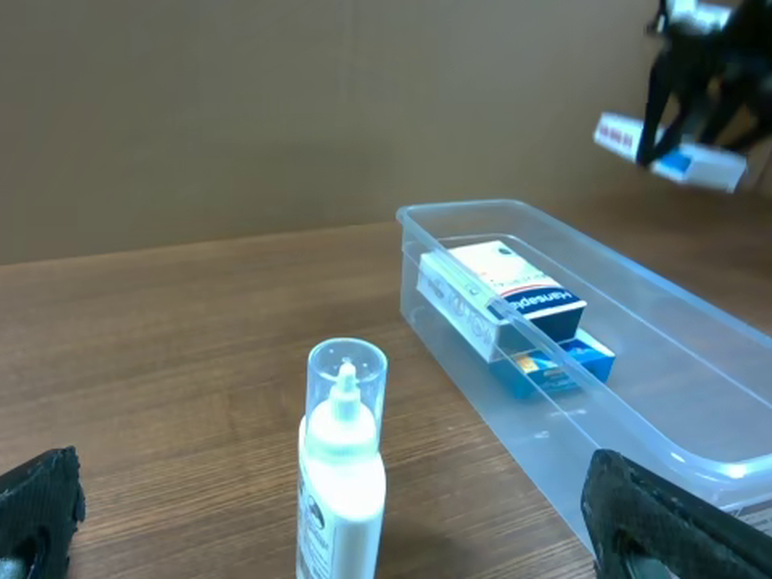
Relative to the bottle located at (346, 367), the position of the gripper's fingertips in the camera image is lower.
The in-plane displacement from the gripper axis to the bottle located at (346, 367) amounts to 4 millimetres right and 36 millimetres down.
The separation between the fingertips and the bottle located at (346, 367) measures 95 millimetres.
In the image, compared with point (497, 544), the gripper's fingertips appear higher.
